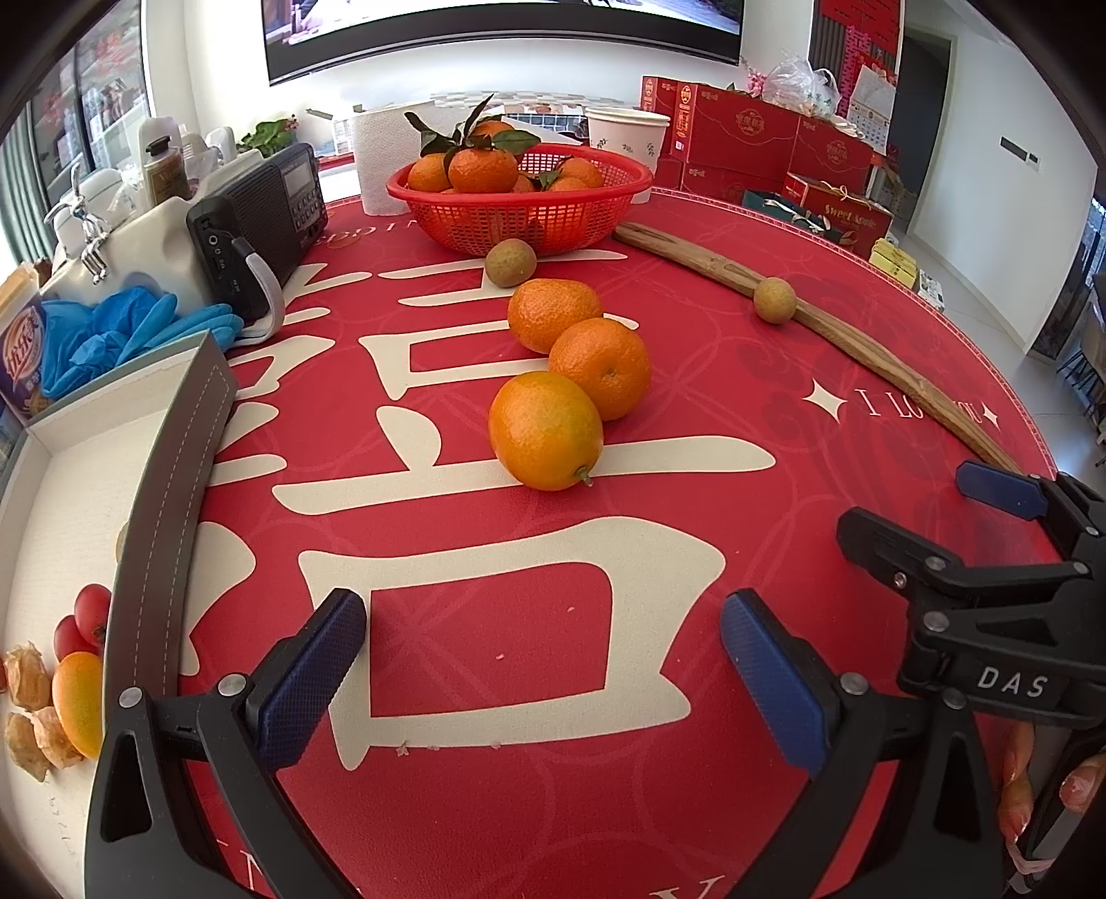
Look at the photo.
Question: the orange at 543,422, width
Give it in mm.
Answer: 33 mm.

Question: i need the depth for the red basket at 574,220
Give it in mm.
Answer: 203 mm.

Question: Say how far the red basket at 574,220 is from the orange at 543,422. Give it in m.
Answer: 0.153 m.

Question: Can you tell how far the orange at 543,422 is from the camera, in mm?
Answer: 116 mm.

